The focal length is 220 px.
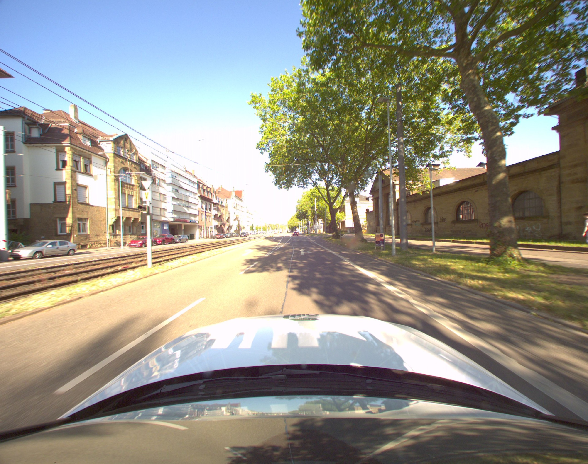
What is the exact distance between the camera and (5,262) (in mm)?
15377

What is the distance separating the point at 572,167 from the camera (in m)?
12.5

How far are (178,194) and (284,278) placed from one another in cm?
4943

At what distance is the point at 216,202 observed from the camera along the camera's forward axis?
7067cm

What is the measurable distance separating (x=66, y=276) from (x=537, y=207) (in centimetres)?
2577

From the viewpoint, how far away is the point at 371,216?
43.9 metres

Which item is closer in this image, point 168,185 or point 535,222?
point 535,222

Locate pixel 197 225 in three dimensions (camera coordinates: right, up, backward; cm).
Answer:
(-2666, 145, -5852)

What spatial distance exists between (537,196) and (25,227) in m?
46.8

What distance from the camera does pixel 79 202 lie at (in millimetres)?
25551

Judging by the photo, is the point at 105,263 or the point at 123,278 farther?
the point at 105,263

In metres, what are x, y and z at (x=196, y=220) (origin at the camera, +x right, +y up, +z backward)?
(-26.47, 2.59, -57.19)

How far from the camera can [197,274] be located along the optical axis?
7.96 m

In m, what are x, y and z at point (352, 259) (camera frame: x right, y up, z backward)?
(3.08, -1.58, -12.36)

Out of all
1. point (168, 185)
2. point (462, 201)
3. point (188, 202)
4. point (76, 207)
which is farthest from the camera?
point (188, 202)

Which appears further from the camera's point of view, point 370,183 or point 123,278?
point 370,183

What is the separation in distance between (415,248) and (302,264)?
28.5ft

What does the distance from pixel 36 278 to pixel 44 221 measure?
24.4 metres

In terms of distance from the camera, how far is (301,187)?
93.9 ft

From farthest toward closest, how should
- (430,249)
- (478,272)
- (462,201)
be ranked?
(462,201), (430,249), (478,272)

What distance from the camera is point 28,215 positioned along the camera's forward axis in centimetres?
2415

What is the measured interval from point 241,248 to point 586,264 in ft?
65.3

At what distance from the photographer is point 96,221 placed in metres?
27.6
